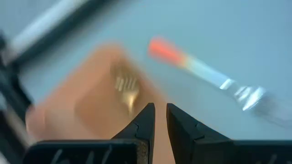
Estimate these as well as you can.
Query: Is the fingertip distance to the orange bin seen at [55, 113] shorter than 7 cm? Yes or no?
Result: no
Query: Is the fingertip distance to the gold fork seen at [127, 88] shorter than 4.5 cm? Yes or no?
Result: no
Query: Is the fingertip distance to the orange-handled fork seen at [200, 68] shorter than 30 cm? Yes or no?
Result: yes
